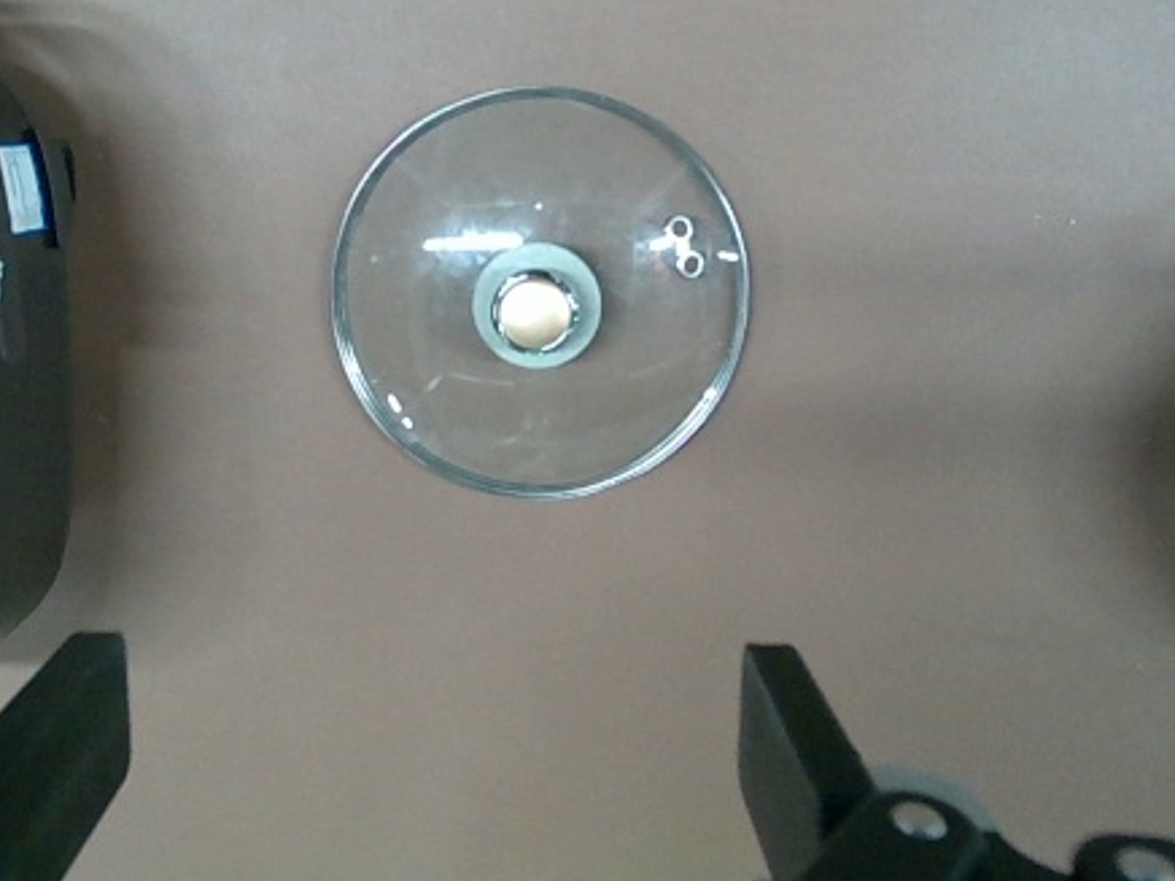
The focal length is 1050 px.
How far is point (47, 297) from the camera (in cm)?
54.9
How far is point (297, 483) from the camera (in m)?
0.639
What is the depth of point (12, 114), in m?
0.531
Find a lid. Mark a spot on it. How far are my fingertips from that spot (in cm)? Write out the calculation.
Where the fingertips would meet: pixel (436, 700), depth ≈ 16.4 cm
Lid: pixel (537, 273), depth ≈ 56.0 cm
Ahead = object depth − fingertip depth = 56.0 − 16.4 = 39.6 cm
Right of the fingertips ≈ 3.0 cm
Down from the fingertips ≈ -7.9 cm
Straight-line distance = √(ahead² + right² + down²) = √(39.6² + 3.0² + (-7.9)²) = 40.5 cm
